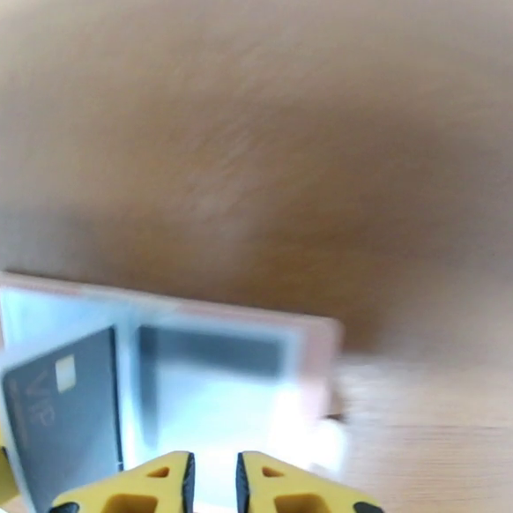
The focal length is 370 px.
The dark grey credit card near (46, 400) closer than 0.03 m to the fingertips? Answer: no
